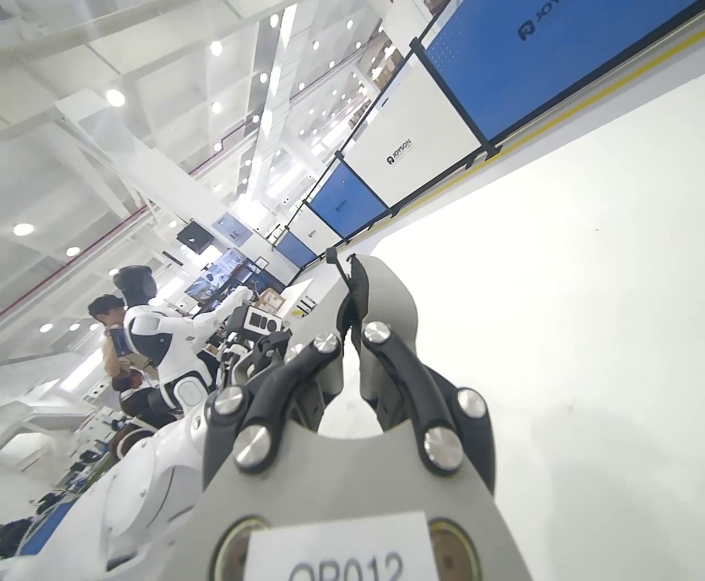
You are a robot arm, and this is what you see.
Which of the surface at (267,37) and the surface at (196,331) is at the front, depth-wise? The surface at (196,331)
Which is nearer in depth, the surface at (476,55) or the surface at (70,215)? The surface at (476,55)
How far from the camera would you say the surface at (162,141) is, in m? 4.49 meters
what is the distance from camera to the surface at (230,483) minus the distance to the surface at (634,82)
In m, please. -1.29 meters
